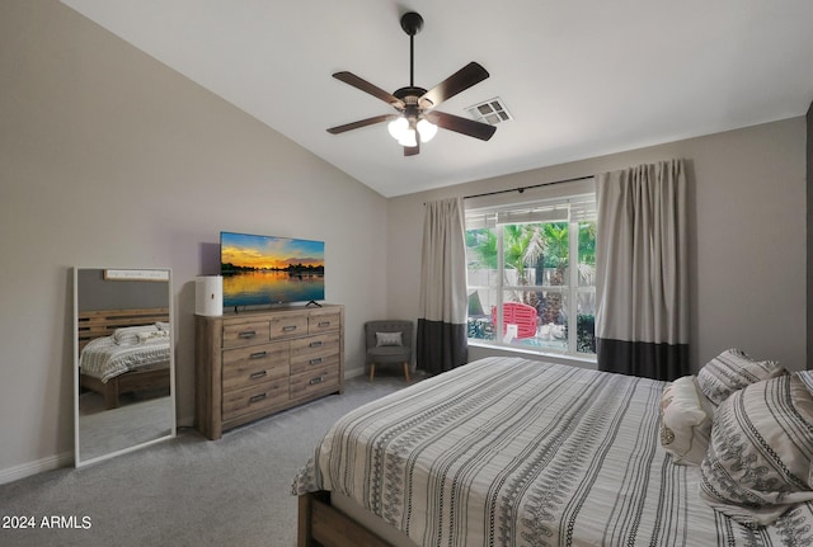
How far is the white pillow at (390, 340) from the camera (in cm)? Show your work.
Edge pixels: (376, 339), (402, 338)
Real span ~ 33.2 cm
Apparent span = sqrt((402 - 376)**2 + (339 - 338)**2) = 26 px
Focal length ~ 340 px
Distance from the camera = focal length * real span / apparent span = 340 * 33.2 / 26 = 434.2 cm
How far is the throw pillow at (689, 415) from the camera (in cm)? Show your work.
Edge pixels: (688, 375), (685, 465)
Real span ~ 34.2 cm
Apparent span = sqrt((688 - 685)**2 + (465 - 375)**2) = 90 px
Distance from the camera = focal length * real span / apparent span = 340 * 34.2 / 90 = 129.2 cm
